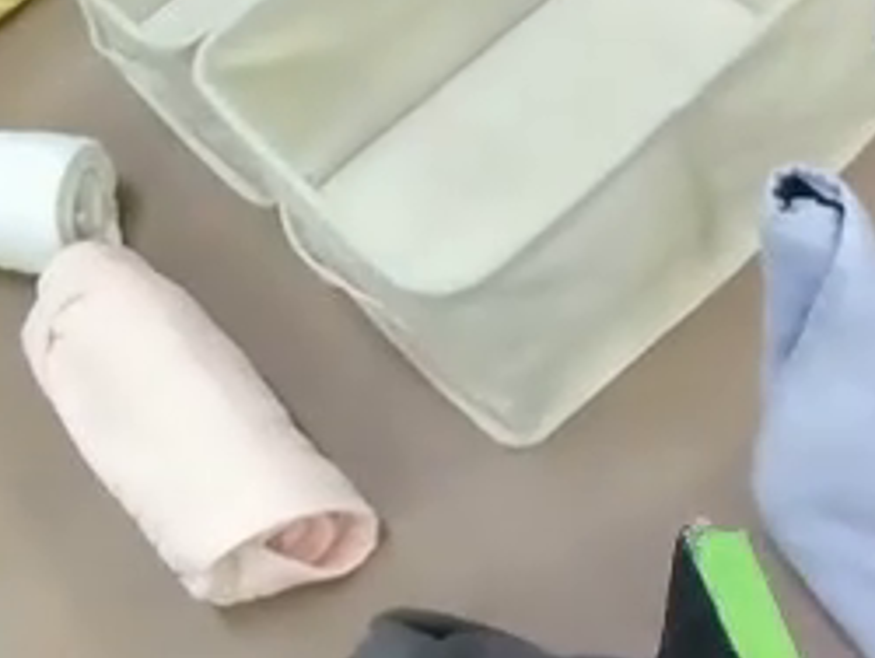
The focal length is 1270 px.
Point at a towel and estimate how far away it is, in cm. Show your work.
Location: (169, 414)
Edge pixels: (110, 492), (252, 373)
Size in the image = √((252 - 110)² + (492 - 373)²) = 185 px
Actual size ≈ 9.1 cm
Distance = focal length × actual size / size in the image = 1270 × 9.1 / 185 = 62.5 cm
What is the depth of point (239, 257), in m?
0.731
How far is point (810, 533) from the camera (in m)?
0.465
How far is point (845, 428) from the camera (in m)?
0.425
